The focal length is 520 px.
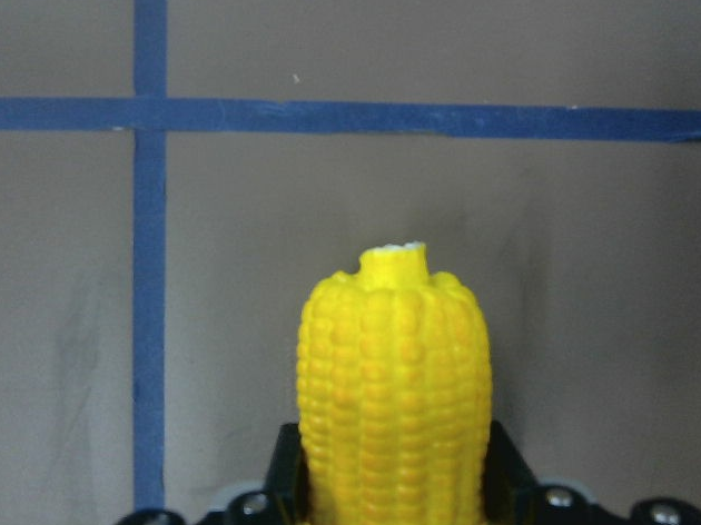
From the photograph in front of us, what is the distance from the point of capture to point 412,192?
0.161 metres

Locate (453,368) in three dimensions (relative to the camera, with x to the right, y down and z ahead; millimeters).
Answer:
(25, 26, 125)

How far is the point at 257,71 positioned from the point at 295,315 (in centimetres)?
7.6

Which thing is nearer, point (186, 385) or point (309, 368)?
point (309, 368)

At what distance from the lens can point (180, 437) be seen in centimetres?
16.6

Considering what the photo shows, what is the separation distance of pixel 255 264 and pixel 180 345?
0.035 metres

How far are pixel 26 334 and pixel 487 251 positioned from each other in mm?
149

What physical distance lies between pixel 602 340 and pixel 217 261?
0.124 meters

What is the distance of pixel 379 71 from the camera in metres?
0.158

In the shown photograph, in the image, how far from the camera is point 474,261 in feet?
0.532

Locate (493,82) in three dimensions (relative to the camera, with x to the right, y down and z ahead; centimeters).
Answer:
(4.4, -5.5, 15.8)

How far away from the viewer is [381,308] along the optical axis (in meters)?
0.126

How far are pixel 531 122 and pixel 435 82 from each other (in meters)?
0.032

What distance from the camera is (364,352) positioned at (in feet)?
0.405

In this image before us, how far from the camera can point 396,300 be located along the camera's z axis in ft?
0.416

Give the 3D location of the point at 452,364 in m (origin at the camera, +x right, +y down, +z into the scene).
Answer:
(0.025, 0.025, 0.125)

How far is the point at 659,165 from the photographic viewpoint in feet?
0.523

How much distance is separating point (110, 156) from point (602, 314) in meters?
0.162

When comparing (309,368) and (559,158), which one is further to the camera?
(559,158)

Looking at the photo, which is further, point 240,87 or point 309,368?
point 240,87

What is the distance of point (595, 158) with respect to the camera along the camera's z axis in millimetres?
160
